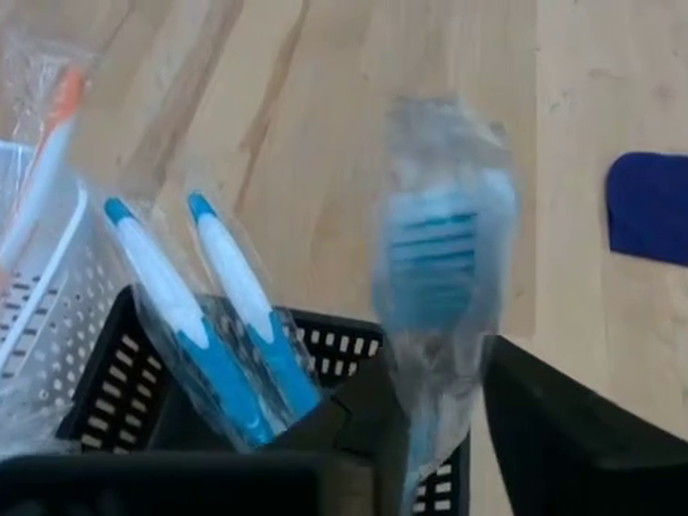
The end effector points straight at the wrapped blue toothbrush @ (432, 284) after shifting 0.4 centimetres to the left and 2.2 centimetres up.
